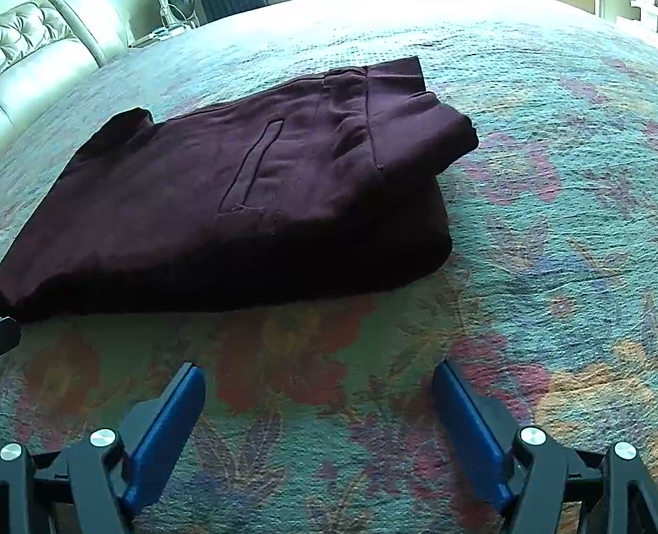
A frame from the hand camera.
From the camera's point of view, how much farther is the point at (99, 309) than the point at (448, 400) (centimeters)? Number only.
6.4
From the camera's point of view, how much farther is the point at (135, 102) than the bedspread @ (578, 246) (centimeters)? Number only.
35.3
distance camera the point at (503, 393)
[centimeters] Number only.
10.6
